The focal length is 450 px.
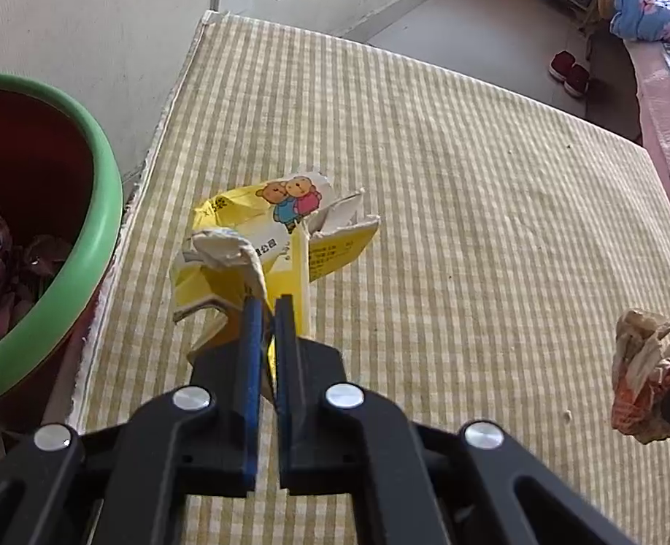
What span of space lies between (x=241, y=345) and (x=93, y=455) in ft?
0.14

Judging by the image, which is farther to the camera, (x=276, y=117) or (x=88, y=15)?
(x=88, y=15)

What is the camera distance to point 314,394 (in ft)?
0.29

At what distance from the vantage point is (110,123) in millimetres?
552

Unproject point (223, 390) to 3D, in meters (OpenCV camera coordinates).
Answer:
(-0.022, 0.024, 0.087)

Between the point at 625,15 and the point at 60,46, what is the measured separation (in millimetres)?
1264

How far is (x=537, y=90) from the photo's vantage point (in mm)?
1359

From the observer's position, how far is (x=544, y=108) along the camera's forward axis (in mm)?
430

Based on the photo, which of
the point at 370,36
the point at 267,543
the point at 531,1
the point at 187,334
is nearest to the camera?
the point at 267,543

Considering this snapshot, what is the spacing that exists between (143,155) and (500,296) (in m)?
0.61

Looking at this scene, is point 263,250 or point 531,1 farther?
point 531,1

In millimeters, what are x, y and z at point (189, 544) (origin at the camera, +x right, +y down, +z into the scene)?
(-61, 132, 177)

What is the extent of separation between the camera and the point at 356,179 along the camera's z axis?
1.013 feet

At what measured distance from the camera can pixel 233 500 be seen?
0.19 m

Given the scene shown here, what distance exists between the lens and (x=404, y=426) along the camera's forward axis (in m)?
0.08

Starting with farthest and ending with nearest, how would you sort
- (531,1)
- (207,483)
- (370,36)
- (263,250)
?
(531,1), (370,36), (263,250), (207,483)

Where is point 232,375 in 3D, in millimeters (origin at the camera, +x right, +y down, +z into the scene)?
(-21, 22, 91)

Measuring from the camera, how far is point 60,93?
23.9cm

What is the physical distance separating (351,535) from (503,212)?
0.25 metres

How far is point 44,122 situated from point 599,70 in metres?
1.74

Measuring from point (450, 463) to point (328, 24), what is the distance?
106.4 cm

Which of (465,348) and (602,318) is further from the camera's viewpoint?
(602,318)

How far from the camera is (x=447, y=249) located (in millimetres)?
301
